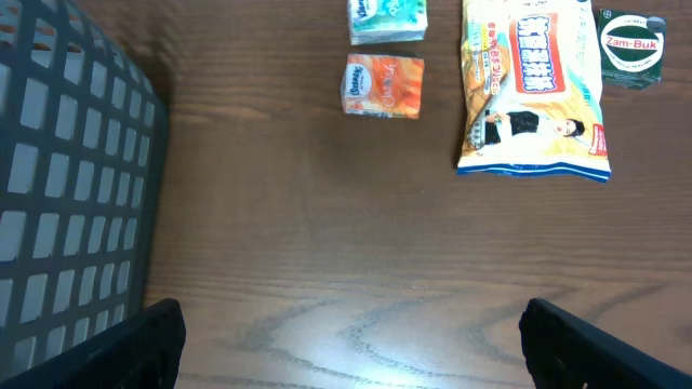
1. Horizontally, relative to the mint-green packet at pixel x=385, y=21, is the small dark green packet at pixel x=630, y=31 left or right in the picture?
Right.
2. Would advancing the gripper 0.2 m along its pointing direction leave the fingertips short of the point level with the mint-green packet at pixel x=385, y=21? True or false?
True.
